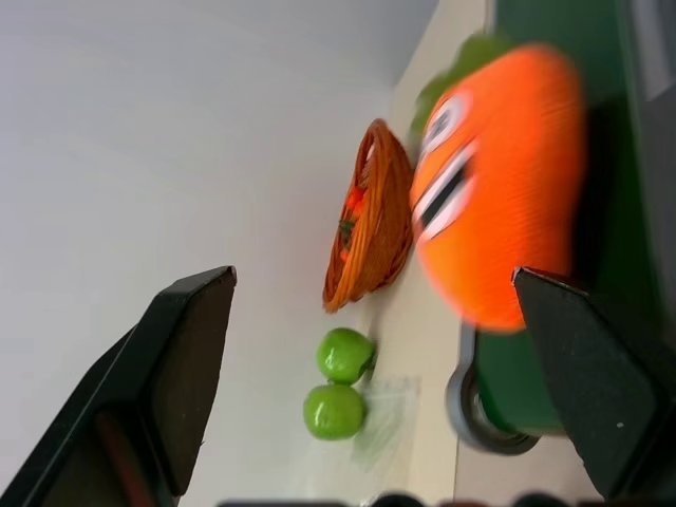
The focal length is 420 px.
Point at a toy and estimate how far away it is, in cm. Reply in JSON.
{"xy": [496, 189], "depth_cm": 12.5}
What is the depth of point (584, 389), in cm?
7.6
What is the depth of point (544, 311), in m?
0.091
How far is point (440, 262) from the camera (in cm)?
13.9
